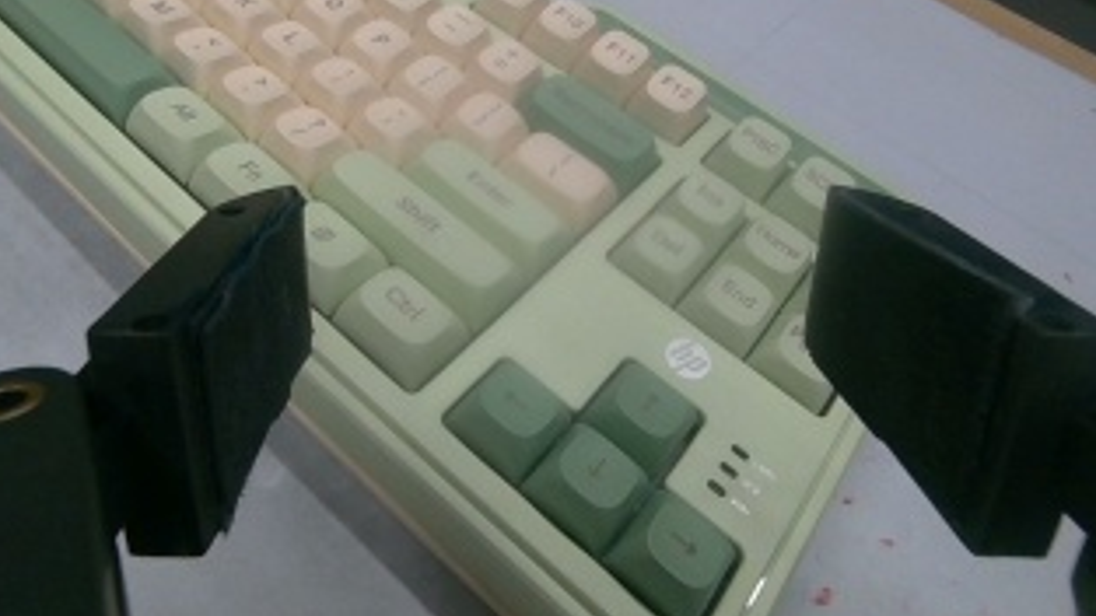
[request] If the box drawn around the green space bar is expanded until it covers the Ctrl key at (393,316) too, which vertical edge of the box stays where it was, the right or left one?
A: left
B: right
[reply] A
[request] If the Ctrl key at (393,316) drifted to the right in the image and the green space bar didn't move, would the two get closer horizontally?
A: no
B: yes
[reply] A
